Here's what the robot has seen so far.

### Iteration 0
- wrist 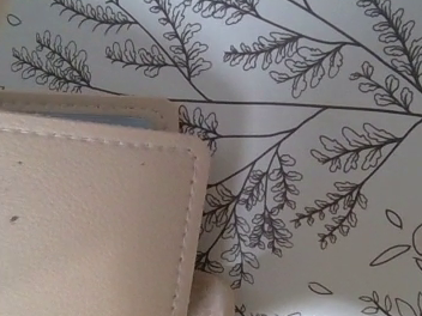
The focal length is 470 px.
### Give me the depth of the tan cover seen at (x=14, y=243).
3.6 in

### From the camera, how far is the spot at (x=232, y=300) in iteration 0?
4.3 in


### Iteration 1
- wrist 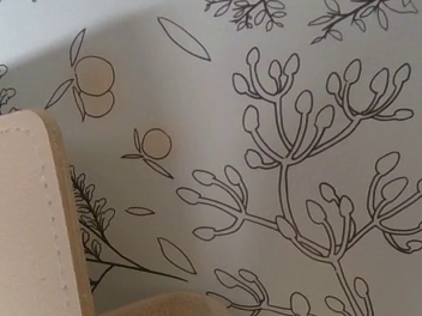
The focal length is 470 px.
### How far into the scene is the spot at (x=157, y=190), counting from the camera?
4.1 in

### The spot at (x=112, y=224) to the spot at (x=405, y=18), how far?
3.0 in

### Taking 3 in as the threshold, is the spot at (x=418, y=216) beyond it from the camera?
yes


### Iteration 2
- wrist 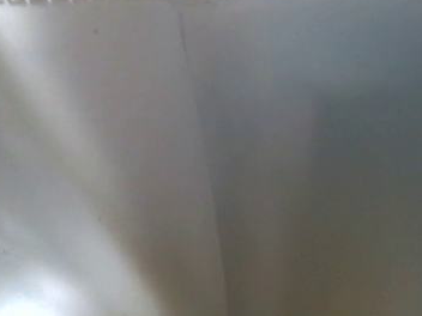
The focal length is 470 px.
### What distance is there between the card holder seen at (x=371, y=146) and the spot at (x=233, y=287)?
1.4 in

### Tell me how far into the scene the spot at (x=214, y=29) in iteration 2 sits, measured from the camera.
3.2 in


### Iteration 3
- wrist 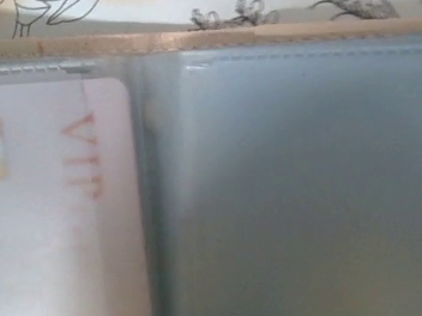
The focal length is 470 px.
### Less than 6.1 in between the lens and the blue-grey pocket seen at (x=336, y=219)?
yes


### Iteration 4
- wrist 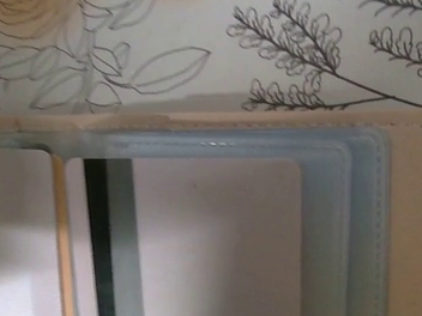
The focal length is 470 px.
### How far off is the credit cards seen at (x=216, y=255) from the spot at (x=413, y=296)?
1.6 in

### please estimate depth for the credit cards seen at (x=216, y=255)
3.9 in

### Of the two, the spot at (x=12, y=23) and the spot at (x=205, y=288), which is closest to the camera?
the spot at (x=205, y=288)

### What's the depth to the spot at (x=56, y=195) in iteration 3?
3.8 in

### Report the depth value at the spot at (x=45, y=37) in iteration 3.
3.9 in

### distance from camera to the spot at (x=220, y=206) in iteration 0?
4.5 in

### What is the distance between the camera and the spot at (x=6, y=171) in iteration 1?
3.6 in

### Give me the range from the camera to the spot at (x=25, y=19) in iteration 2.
3.3 in

